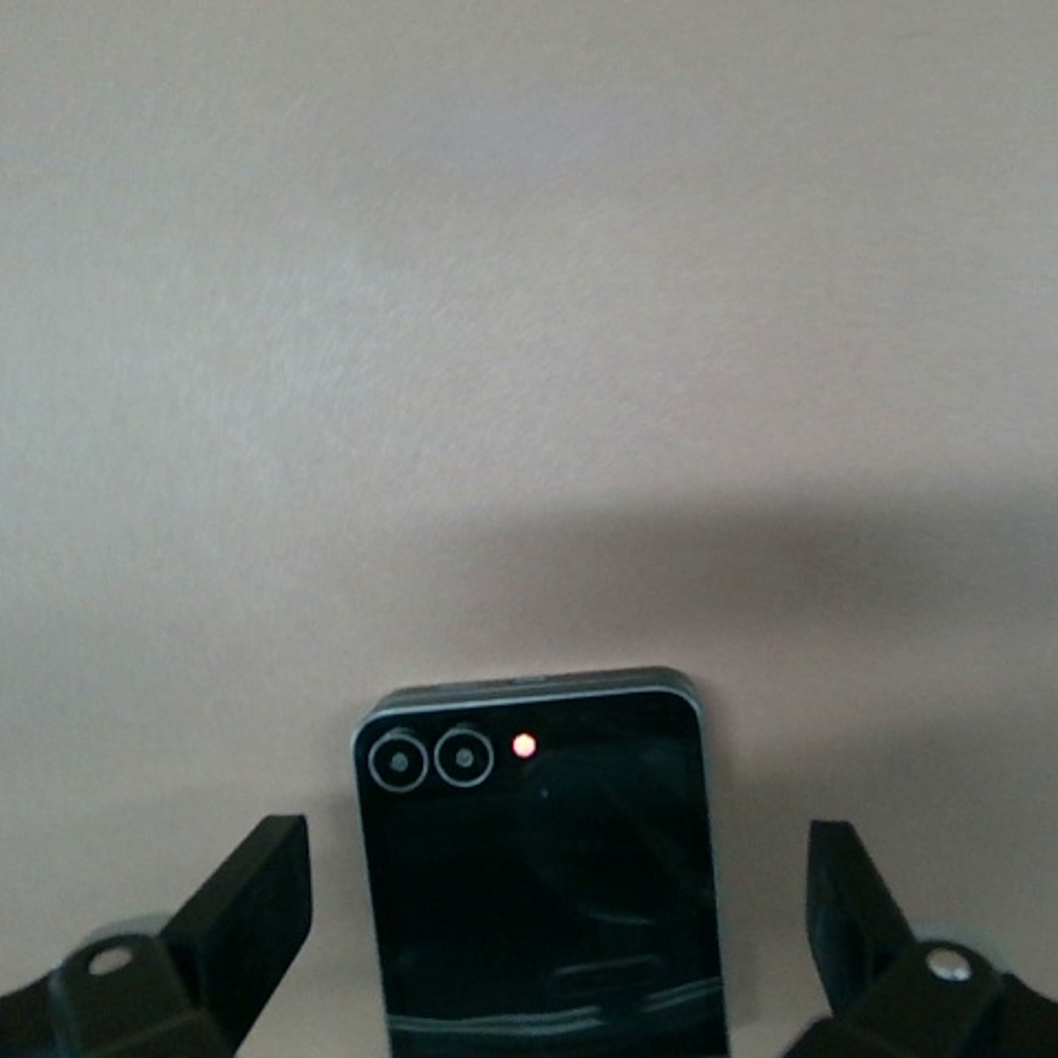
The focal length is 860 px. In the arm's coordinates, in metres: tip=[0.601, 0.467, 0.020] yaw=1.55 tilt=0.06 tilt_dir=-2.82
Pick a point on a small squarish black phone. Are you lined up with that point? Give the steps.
Small squarish black phone: at (534, 871)
Going straight down, the gripper lands at: (570, 817)
Gap right in the picture ≈ -0.008 m
Gap up in the picture ≈ -0.012 m
Picture right, in the arm's axes = (cos(yaw), sin(yaw)) = (cos(1.55), sin(1.55)) = (0.021, 1.000)
Picture up, in the arm's axes = (-sin(yaw), cos(yaw)) = (-1.000, 0.021)
Move = gap right × picture right + gap up × picture up = -0.008 × (0.021, 1.000) + (-0.012) × (-1.000, 0.021) = (0.012, -0.008) m
Target = tip + move = (0.601, 0.467) + (0.012, -0.008) = (0.613, 0.459) m
Distance to move = √(0.012² + (-0.008)²) = 0.014 m
Lined up (within 0.02 m)? 0.014 < 0.02, so yes
